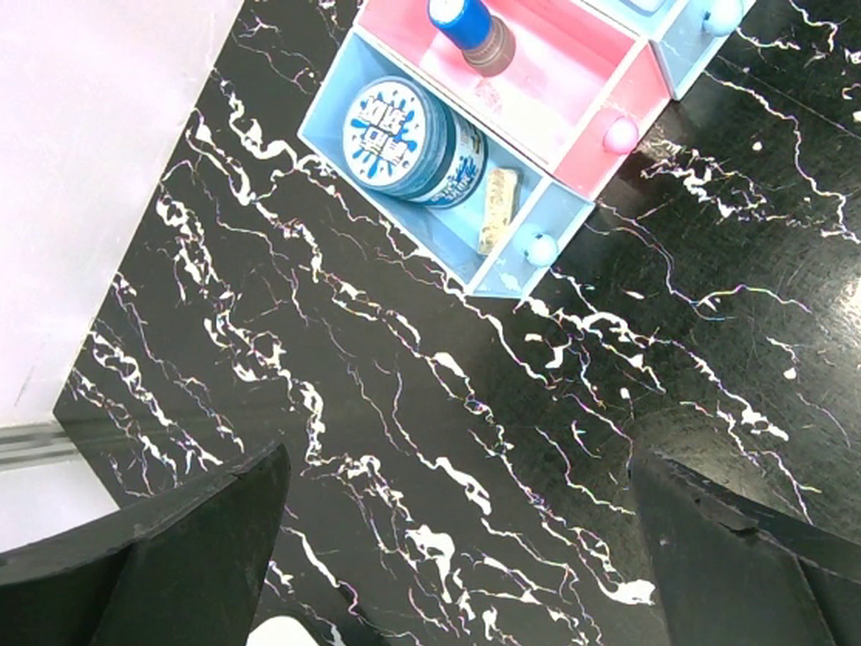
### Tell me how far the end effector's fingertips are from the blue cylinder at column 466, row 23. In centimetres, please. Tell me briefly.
It measures 29.0 cm.

